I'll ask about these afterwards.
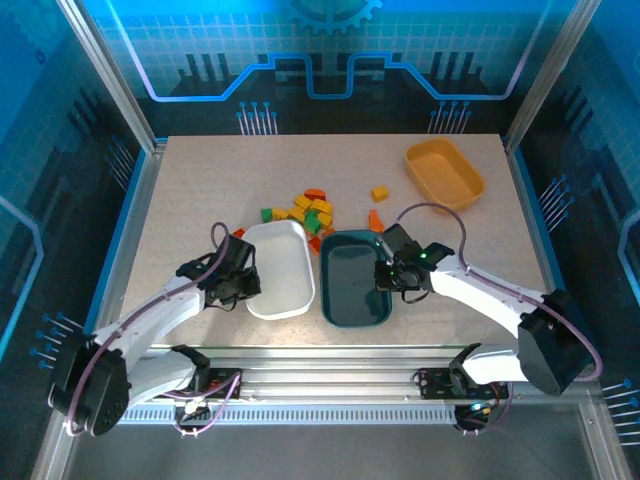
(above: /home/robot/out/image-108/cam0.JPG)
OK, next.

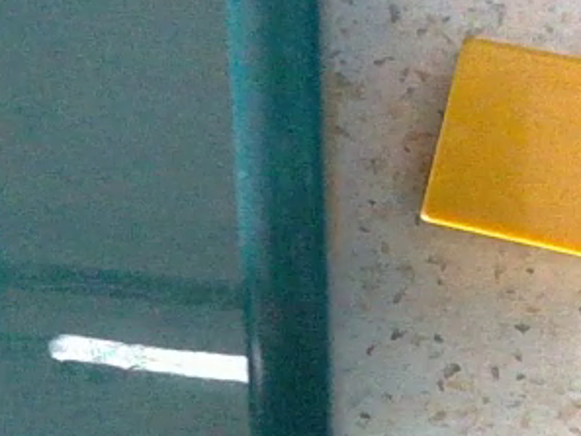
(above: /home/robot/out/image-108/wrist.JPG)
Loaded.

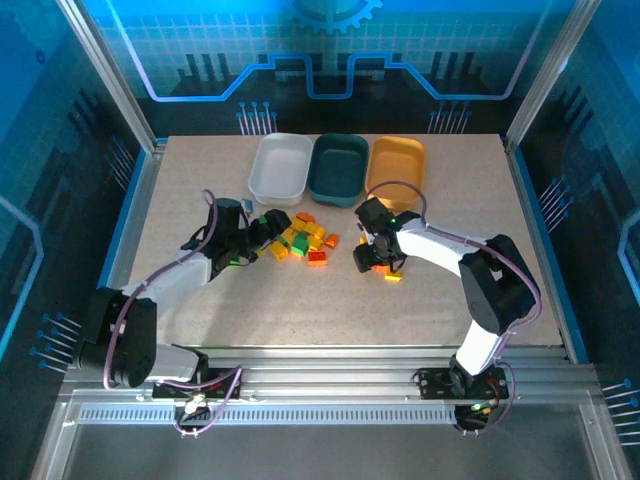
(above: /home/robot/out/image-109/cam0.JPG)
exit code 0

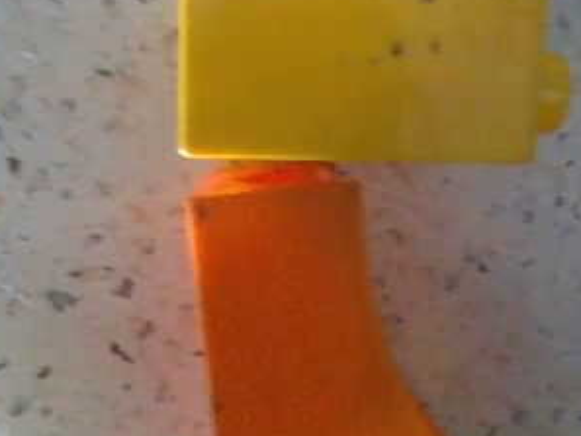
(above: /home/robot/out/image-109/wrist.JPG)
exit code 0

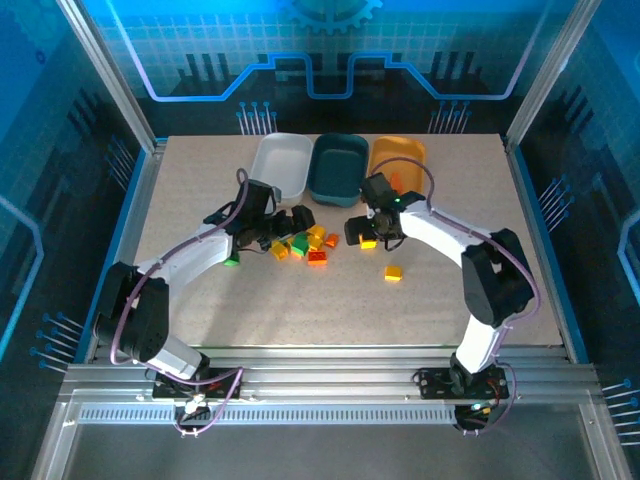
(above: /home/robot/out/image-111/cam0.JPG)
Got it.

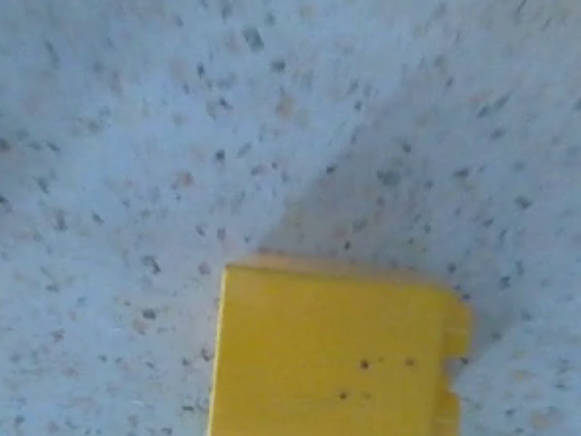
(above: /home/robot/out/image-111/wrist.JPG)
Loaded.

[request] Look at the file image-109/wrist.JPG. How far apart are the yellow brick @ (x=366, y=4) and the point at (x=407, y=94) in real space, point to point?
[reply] 1.0 cm
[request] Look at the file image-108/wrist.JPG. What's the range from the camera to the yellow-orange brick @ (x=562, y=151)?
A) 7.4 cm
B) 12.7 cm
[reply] B
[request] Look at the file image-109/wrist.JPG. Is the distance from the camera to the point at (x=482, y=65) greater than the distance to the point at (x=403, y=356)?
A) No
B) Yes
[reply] A
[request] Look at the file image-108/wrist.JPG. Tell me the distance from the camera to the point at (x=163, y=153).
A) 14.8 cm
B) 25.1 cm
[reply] A
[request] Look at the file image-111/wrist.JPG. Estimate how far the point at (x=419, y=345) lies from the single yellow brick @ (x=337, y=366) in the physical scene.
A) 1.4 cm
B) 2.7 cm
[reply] A
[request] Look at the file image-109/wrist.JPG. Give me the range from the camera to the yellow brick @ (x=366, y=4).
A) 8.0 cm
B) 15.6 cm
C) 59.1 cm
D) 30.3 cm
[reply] A
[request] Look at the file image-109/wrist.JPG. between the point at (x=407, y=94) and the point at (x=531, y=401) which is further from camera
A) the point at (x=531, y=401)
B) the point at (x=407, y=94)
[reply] A
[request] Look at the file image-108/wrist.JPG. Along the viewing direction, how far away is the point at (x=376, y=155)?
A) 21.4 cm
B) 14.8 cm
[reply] B
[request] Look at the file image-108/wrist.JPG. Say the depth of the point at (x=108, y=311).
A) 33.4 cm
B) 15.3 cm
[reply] B
